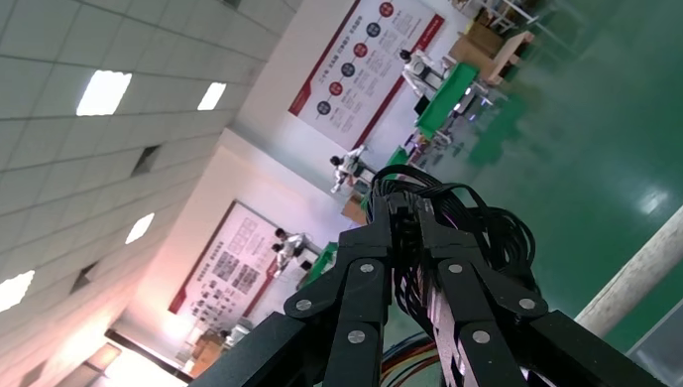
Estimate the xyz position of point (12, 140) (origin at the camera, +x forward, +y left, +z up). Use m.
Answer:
(3.065, 2.199, 0.352)

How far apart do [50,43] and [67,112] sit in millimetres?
628

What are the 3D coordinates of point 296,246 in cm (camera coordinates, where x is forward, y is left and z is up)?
(557.8, 56.2, -68.2)

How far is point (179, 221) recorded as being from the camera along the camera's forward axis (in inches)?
256.08

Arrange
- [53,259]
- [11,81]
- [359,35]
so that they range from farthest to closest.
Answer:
[359,35] > [53,259] > [11,81]

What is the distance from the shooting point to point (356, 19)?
5.901 m

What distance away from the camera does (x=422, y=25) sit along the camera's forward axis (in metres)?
5.796

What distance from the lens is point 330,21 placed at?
5.974m

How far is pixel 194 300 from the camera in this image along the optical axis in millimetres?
6592

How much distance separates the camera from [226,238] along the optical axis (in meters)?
6.464

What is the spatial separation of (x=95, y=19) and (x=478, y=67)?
158.36 inches

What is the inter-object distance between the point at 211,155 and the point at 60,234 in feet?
8.007

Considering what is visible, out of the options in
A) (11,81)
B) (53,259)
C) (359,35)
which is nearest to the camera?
(11,81)

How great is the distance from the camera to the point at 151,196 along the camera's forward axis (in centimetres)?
536.7

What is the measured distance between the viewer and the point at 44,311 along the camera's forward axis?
4.690 meters

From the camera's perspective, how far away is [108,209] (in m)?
4.671

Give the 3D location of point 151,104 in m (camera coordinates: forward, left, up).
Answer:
(4.237, 1.784, 0.832)

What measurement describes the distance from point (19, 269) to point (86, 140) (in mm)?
1321

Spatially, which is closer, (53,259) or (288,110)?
(53,259)

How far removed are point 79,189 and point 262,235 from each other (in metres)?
2.722

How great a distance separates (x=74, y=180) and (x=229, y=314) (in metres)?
3.337

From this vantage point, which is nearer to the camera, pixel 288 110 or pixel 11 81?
pixel 11 81

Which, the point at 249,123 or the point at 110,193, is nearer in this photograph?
the point at 110,193
